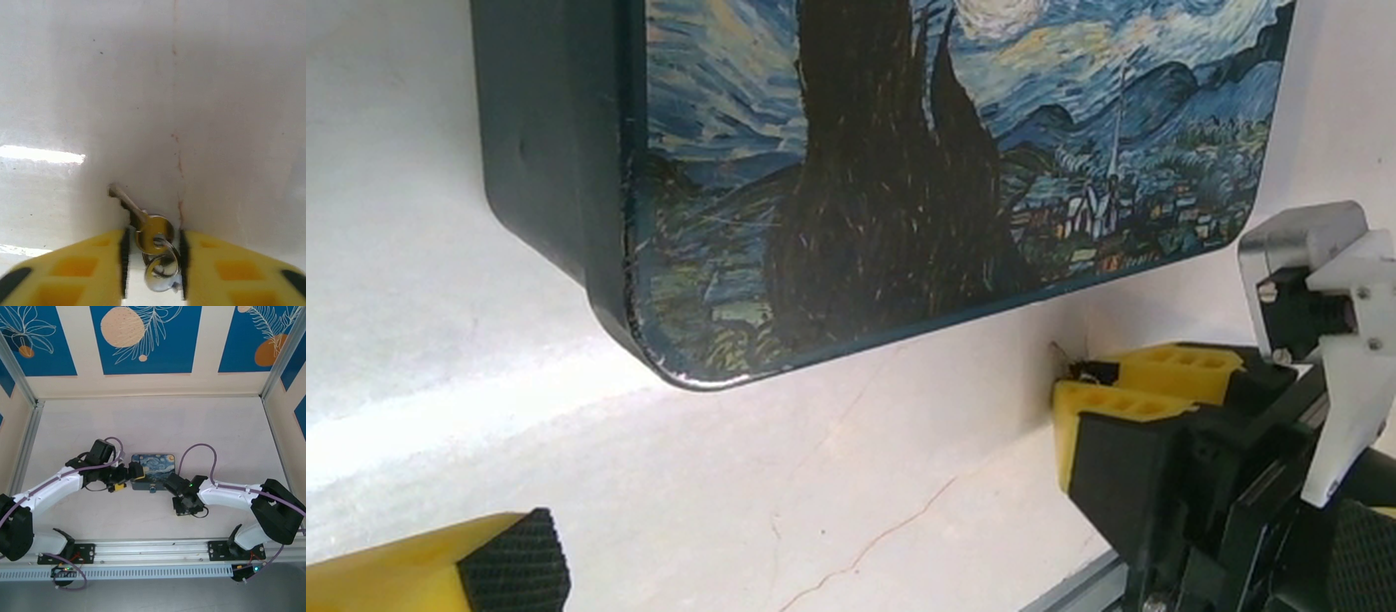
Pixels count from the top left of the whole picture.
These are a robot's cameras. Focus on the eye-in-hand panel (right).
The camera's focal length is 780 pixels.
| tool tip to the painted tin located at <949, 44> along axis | 5.2 cm. |
